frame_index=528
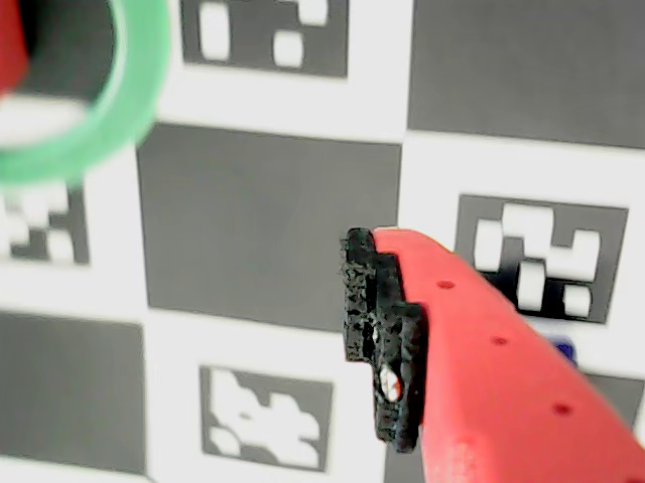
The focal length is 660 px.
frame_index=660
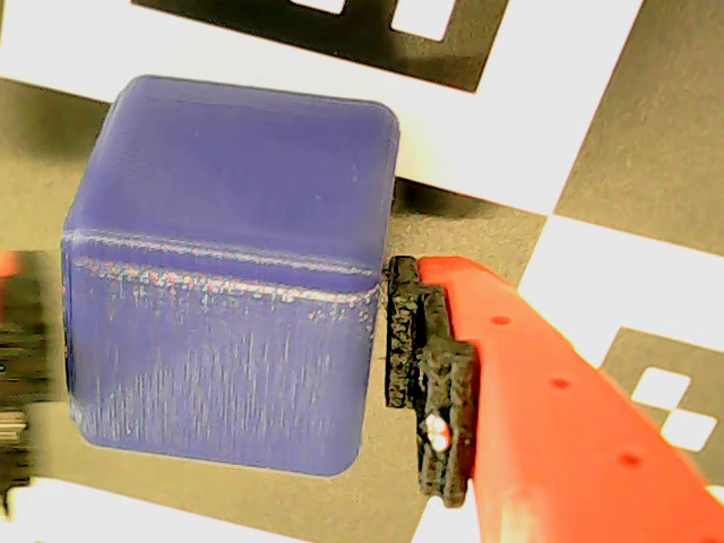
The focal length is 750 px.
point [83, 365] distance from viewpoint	5.9cm
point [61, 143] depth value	6.9cm
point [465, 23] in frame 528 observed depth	12.4cm
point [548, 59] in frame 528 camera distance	12.4cm
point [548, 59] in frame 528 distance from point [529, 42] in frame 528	0.5cm
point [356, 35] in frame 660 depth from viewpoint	6.3cm
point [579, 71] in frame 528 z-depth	12.4cm
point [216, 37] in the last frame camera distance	6.4cm
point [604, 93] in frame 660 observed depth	6.4cm
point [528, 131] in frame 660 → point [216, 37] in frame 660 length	2.9cm
